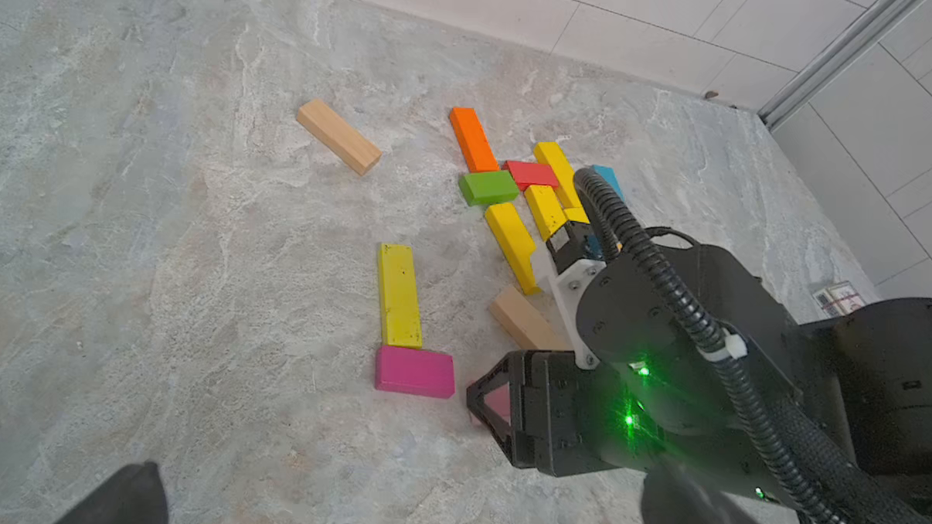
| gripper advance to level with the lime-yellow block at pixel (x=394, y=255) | 0.306 meters |
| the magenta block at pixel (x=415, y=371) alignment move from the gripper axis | 0.006 meters right; 0.201 meters down |
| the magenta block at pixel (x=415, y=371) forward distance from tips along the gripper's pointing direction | 0.223 meters |
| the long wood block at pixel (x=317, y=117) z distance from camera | 0.499 meters |
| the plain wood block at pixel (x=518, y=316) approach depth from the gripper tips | 0.279 meters |
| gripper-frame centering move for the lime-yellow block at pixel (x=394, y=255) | 0.011 meters left; 0.161 meters down |
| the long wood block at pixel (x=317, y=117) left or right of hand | left |
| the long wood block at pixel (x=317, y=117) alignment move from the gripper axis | 0.087 meters left; 0.082 meters down |
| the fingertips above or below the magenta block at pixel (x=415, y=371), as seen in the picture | below |
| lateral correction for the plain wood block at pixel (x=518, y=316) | right |
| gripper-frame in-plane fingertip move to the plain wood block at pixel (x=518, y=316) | 0.093 meters right; 0.200 meters down |
